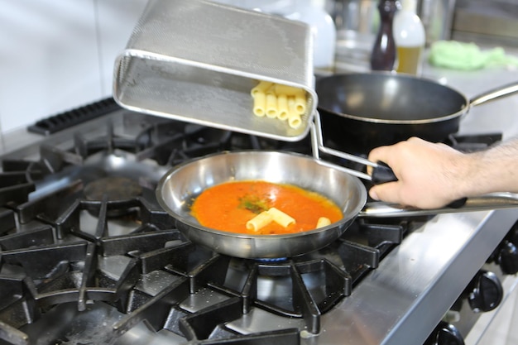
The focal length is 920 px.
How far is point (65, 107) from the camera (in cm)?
159.2
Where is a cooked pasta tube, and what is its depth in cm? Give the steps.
Location: (293, 114)
Edges: (290, 96), (295, 128)
Size in pixels = √((295 − 290)² + (128 − 96)²) = 32 px
Real size ≈ 4.7 cm
Depth = focal length × real size ÷ size in pixels = 920 × 4.7 ÷ 32 = 135.1 cm
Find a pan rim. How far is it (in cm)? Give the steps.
Location: (251, 236)
Edges: (155, 191), (362, 208)
Size in pixels = √((362 − 155)² + (208 − 191)²) = 208 px
Real size ≈ 27.0 cm
Depth = focal length × real size ÷ size in pixels = 920 × 27.0 ÷ 208 = 119.4 cm
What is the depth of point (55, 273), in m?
1.15
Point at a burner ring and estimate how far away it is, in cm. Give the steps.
Location: (112, 189)
Edges: (83, 190), (141, 187)
Size in pixels = √((141 − 83)² + (190 − 187)²) = 58 px
Real size ≈ 8.6 cm
Depth = focal length × real size ÷ size in pixels = 920 × 8.6 ÷ 58 = 136.4 cm
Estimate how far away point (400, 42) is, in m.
1.78
